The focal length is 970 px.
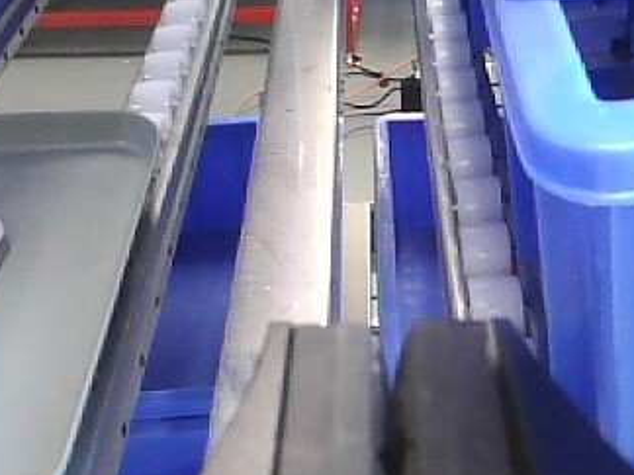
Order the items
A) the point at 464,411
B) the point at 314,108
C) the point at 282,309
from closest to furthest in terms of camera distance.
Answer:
the point at 464,411 < the point at 282,309 < the point at 314,108

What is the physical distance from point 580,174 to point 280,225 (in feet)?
0.700

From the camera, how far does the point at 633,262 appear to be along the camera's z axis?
0.231 metres

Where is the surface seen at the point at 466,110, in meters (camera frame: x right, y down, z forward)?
(0.082, -0.069, 0.523)

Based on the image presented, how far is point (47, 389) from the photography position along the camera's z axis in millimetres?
372

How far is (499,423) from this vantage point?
3.70 inches

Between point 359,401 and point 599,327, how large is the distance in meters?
0.166

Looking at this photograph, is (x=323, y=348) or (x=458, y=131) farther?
(x=458, y=131)

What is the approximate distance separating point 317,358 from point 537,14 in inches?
6.82

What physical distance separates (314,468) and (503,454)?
0.67 inches

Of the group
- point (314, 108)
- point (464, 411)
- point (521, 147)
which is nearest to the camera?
point (464, 411)

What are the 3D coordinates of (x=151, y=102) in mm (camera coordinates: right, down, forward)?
(-93, -77, 550)

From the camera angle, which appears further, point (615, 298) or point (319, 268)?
point (319, 268)

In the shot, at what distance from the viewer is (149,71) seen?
22.62 inches

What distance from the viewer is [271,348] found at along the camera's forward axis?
10.8cm

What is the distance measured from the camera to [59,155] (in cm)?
49.9

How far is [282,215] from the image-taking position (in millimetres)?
410

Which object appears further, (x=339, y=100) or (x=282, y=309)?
(x=339, y=100)

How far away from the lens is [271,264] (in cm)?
38.4

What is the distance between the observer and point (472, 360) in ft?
0.340

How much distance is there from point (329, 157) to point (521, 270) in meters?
0.110

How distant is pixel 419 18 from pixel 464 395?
0.576 metres

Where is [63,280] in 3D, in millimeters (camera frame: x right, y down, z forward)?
(-106, 17, 421)
